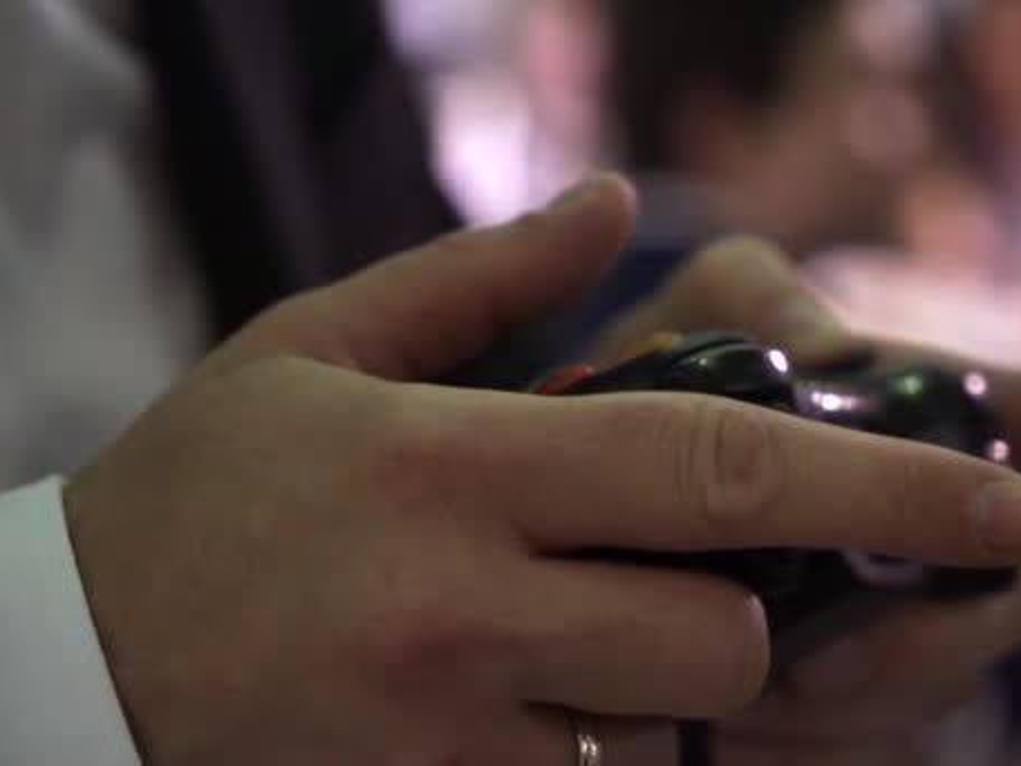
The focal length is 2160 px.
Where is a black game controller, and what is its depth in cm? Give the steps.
Location: (838, 402)
Edge pixels: (632, 352), (999, 590)
Span in pixels = √((999 - 632)² + (590 - 352)²) = 437 px
Actual span ≈ 6.3 cm
Depth = focal length · actual span / span in pixels = 2160 · 6.3 / 437 = 31.1 cm
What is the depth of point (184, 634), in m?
0.271
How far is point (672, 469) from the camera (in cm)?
27.0
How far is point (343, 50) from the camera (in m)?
0.422
